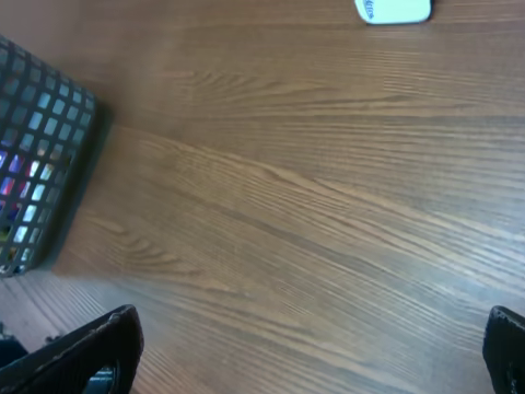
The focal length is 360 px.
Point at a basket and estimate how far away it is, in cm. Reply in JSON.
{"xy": [31, 111], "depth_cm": 53.5}
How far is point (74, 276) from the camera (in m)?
0.603
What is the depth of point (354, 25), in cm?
46.3
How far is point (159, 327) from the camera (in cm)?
48.8
